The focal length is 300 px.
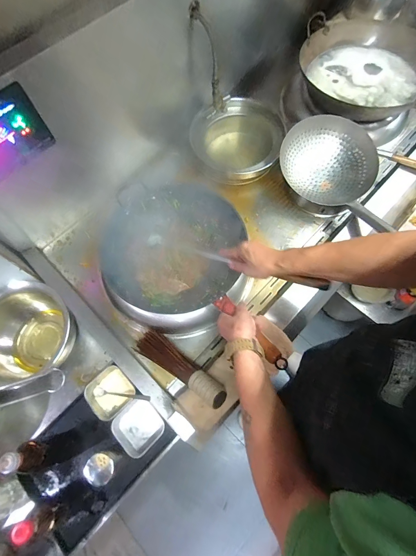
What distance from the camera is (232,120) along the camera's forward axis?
3.337 feet

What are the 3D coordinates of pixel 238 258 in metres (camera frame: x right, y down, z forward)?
(0.067, -0.042, 0.662)

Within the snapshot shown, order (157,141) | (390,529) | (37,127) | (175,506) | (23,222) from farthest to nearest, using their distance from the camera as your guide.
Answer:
(175,506) > (157,141) > (23,222) > (37,127) > (390,529)

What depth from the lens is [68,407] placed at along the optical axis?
77.0 cm

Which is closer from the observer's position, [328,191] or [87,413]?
[87,413]

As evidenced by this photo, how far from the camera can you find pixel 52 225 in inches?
36.43

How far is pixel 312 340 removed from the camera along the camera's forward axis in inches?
61.50

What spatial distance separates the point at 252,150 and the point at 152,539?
1699 millimetres

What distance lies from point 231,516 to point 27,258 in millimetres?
1368

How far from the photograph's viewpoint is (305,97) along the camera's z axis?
1020 millimetres

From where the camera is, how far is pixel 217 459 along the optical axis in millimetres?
1432

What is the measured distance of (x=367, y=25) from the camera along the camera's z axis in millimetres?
982

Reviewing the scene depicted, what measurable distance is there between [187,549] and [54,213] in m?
1.517

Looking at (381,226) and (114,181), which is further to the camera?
(114,181)

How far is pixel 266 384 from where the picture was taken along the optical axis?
51.5cm

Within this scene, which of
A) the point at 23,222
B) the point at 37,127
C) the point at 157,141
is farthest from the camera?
the point at 157,141

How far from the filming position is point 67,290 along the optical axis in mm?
831

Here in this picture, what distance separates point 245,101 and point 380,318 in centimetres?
95.9

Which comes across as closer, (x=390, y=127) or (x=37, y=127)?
(x=37, y=127)

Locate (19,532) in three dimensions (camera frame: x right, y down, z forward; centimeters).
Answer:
(-31.5, 42.4, 49.6)

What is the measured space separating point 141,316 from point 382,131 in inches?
41.56

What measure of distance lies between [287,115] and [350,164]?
336 millimetres

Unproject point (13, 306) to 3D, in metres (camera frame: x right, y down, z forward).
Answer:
(-0.490, 0.071, 0.747)
